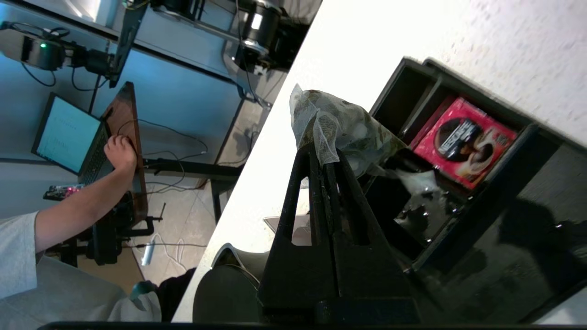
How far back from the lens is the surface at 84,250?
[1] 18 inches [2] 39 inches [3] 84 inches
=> [2]
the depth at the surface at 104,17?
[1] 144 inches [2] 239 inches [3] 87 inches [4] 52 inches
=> [4]
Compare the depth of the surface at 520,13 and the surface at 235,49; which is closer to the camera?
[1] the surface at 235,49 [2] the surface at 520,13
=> [2]
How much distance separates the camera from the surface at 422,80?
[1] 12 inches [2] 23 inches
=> [1]
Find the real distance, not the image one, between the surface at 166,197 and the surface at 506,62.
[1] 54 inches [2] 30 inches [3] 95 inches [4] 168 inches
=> [3]
